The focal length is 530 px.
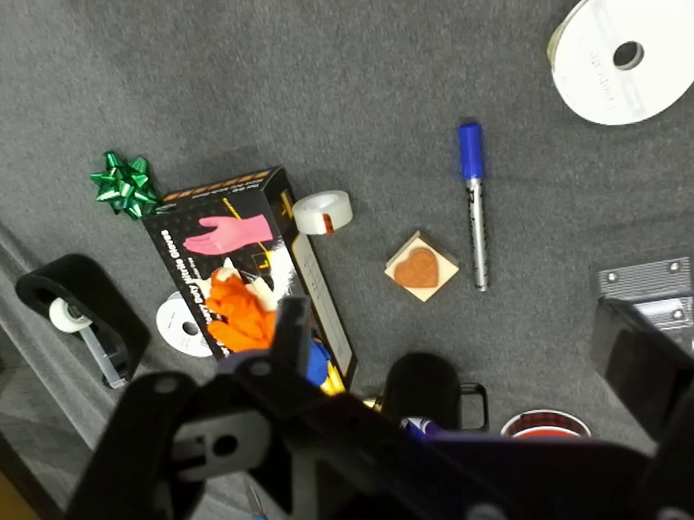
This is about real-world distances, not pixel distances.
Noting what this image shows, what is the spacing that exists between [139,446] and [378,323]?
49.6 cm

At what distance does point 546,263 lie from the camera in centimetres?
50.0

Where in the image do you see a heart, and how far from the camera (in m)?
[420,267], 0.511 m

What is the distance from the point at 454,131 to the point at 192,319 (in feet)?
1.18

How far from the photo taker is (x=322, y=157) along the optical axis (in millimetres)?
495

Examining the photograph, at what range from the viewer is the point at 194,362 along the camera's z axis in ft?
2.20

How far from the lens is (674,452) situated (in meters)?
0.08

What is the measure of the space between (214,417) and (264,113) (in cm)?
41.3

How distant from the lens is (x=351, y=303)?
57.3 centimetres

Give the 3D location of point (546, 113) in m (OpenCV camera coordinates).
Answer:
(0.164, -0.121, 0.432)

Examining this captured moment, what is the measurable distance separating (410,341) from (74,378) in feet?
1.56

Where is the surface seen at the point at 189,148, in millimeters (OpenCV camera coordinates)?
(-153, -109, 520)

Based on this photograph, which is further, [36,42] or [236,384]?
[36,42]

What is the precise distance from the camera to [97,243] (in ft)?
1.99

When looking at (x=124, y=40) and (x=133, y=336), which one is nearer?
(x=124, y=40)

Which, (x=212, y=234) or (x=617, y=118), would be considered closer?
(x=617, y=118)

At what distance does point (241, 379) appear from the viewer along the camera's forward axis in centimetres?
11.2

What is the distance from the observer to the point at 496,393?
23.46 inches
